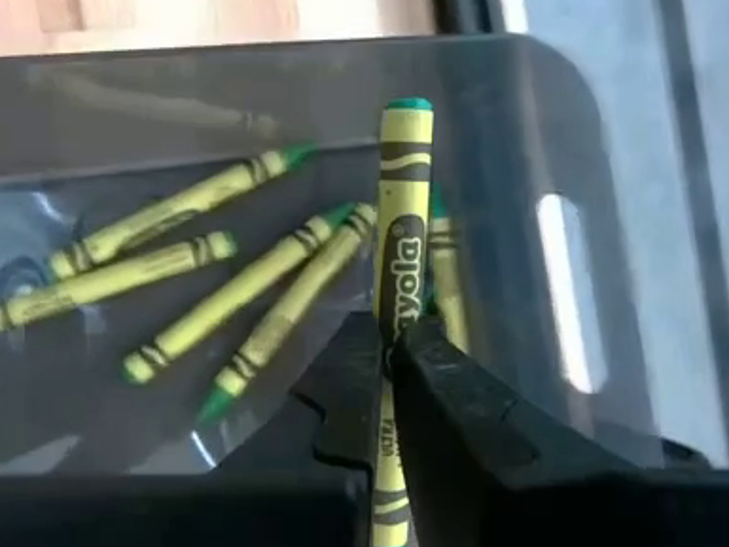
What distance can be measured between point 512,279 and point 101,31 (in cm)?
17.0

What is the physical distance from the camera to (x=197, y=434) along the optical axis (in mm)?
200

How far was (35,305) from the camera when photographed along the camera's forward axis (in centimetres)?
18.4

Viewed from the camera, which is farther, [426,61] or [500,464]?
[426,61]

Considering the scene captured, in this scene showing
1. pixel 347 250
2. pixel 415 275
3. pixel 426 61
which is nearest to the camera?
pixel 415 275

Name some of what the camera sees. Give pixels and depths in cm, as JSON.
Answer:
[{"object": "grey bin", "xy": [568, 156], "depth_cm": 26.1}]

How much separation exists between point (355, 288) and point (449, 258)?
39 mm

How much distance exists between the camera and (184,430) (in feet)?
0.652

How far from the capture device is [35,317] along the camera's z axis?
0.605ft

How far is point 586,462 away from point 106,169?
0.582 feet

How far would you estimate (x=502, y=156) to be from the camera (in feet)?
0.768

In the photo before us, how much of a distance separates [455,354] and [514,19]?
0.191m

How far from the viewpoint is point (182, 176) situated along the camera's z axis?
203 millimetres

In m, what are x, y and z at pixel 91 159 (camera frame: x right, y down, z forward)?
(-0.088, -0.037, 0.193)

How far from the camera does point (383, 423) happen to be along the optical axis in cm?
10.0

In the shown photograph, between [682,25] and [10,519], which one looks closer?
[10,519]

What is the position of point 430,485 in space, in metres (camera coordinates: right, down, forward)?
(0.009, 0.028, 0.082)

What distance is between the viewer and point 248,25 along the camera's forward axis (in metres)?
0.214
